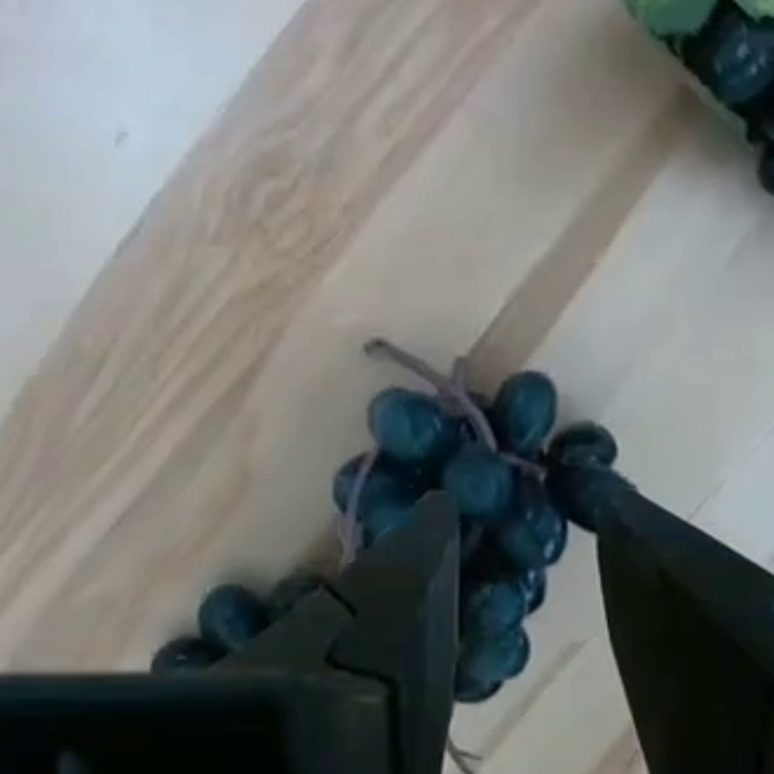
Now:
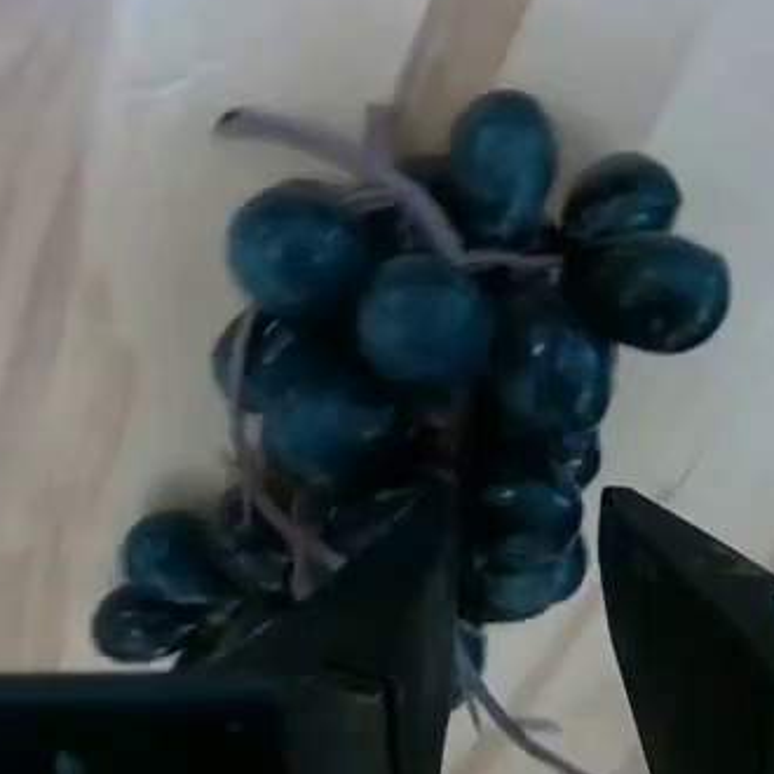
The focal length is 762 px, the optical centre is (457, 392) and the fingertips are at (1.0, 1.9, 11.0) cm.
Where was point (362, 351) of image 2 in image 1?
[442, 494]
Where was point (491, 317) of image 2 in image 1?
[511, 489]
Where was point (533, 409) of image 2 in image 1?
[521, 544]
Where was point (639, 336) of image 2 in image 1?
[585, 520]
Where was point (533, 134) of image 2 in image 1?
[547, 399]
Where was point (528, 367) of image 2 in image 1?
[523, 522]
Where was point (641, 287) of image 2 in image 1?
[592, 491]
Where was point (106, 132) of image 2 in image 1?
[296, 333]
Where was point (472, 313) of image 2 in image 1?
[505, 482]
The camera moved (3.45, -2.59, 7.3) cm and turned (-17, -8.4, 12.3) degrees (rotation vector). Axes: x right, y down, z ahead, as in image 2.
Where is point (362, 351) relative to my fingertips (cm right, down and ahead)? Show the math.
Match in image 1: (442, 494)
Lens distortion: small
With the camera's turn undone = (442, 494) rotated by (17, 8.4, -12.3) degrees = (552, 256)
Shift in x = 552 - 362 = 190 px
Pixels from centre = 552 - 457 = 95 px
Depth = (focal length * move right - pixels from centre * move ahead) / shift = (762 * 3.45 - 95 * 7.3) / 190 = (2628.9 - 693.5) / 190 = 1935.4 / 190 = 10.2 cm
Right of the camera = (x - centre x) * depth / focal length = (362 - 457) * 10.2 / 762 = -1.3 cm
Down from the camera = (y - centre y) * depth / focal length = (351 - 392) * 10.2 / 762 = -0.5 cm
From the fingertips = (right, down, depth) - fingertips = (-1.3, -0.5, 10.2) - (1.0, 1.9, 11.0) = (-2.3, -2.4, -0.8) cm
Is that point where the fingertips would close? no
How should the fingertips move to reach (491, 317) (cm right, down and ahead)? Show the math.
Match in image 1: (511, 489)
Lens distortion: small
With the camera's turn undone = (511, 489) rotated by (17, 8.4, -12.3) degrees = (622, 235)
Shift in x = 622 - 491 = 131 px
Pixels from centre = 622 - 457 = 165 px
Depth = (focal length * move right - pixels from centre * move ahead) / shift = (762 * 3.45 - 165 * 7.3) / 131 = (2628.9 - 1204.5) / 131 = 1424.4 / 131 = 10.9 cm
Right of the camera = (x - centre x) * depth / focal length = (491 - 457) * 10.9 / 762 = 0.5 cm
Down from the camera = (y - centre y) * depth / focal length = (317 - 392) * 10.9 / 762 = -1.1 cm
From the fingertips = (right, down, depth) - fingertips = (0.5, -1.1, 10.9) - (1.0, 1.9, 11.0) = (-0.5, -3.0, -0.1) cm
Is that point where the fingertips would close? no
